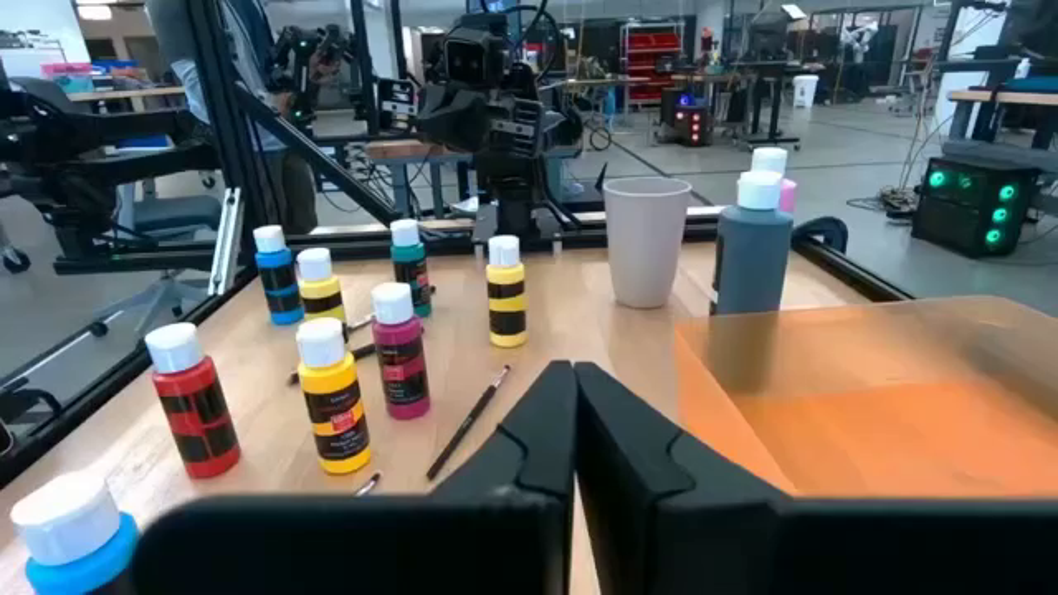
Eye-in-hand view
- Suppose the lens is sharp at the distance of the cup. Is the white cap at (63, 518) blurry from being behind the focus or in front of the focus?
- In front of the focus.
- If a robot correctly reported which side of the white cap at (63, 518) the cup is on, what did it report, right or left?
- Right.
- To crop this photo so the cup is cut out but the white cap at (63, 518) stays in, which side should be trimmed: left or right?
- Right.
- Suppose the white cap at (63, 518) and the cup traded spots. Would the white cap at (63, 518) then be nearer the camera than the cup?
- No.
